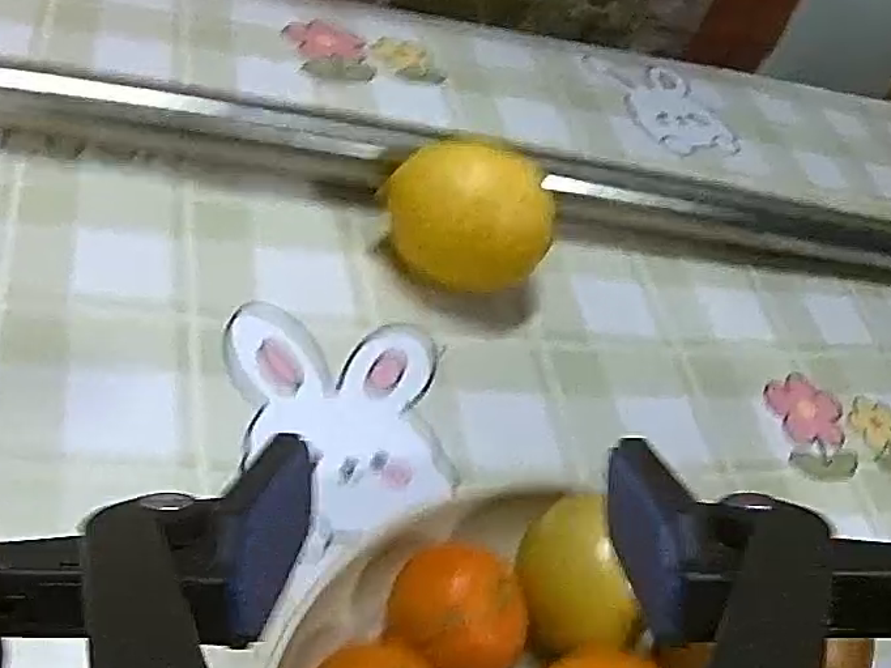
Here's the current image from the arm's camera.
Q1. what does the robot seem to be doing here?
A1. it seems to be moving fruit between the table and a bowl.

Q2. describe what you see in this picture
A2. a two-fingered gripper is over a bowl of orange and yellow-green fruit, with a yellow fruit further back by a metal strip on a checked cloth with bunnies and flowers.

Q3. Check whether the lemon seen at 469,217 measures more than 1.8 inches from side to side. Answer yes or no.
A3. yes

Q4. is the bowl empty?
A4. no, there's fruit in it

